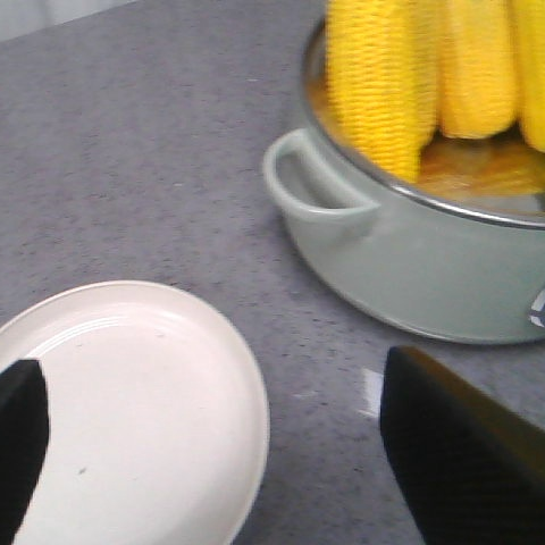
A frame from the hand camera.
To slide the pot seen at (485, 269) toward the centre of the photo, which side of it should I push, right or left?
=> right
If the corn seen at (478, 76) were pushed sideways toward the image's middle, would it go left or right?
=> left
